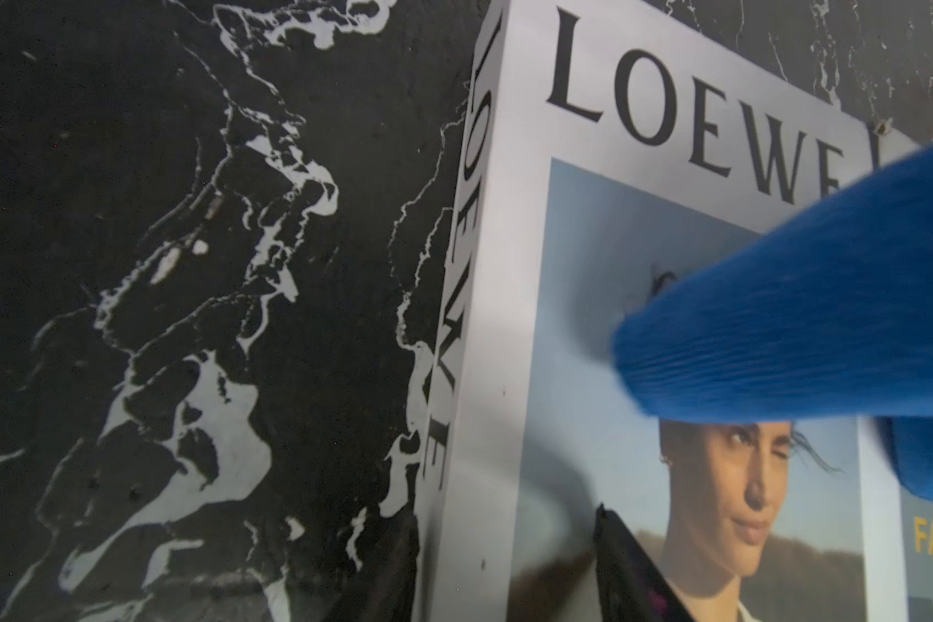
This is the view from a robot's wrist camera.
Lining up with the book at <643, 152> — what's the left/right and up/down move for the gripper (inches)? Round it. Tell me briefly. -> I'd say 2 inches to the right and 3 inches up.
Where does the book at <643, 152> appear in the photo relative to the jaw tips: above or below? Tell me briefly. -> The book at <643, 152> appears above the jaw tips in the photo.
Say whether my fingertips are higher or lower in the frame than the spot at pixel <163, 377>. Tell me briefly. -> The fingertips are lower in the frame.
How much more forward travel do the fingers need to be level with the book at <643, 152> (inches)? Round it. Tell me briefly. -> Close to 2 inches.
